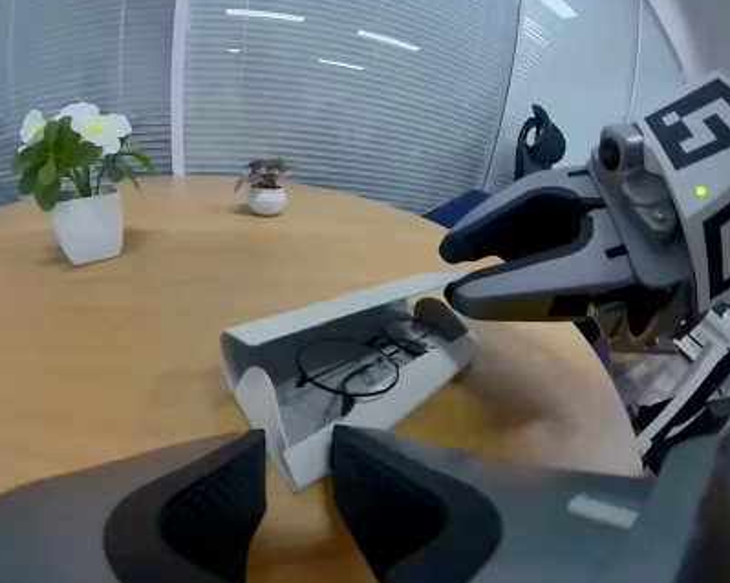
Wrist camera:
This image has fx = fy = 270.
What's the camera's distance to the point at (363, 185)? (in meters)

0.905 meters

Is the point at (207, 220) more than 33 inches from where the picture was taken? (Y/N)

N

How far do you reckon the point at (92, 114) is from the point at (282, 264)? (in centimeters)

23.5 centimeters

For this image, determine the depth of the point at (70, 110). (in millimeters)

119 millimeters

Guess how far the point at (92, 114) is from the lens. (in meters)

0.139 meters

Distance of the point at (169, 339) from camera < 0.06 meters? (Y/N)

N

